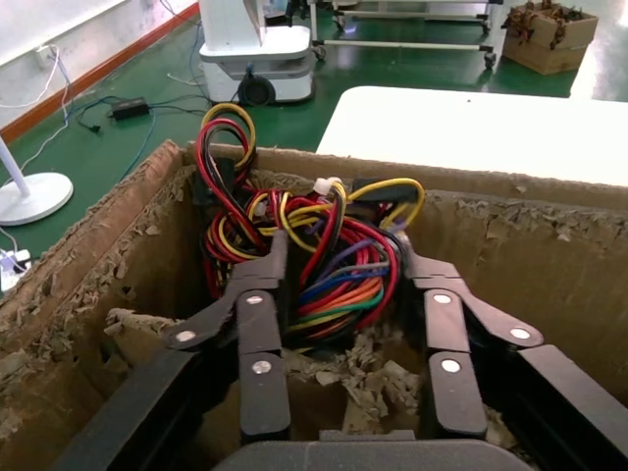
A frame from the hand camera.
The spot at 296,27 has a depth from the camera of 239.2 cm.
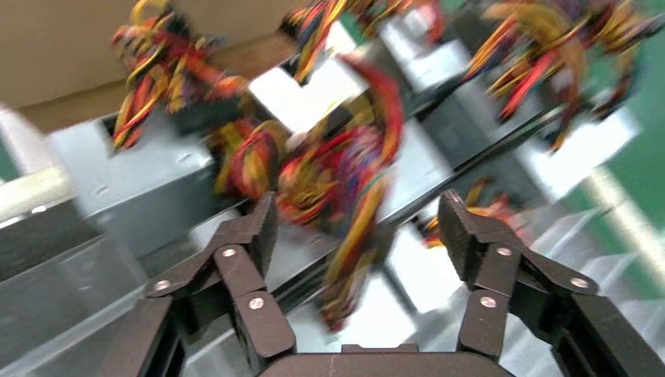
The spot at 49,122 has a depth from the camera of 37.3 cm.
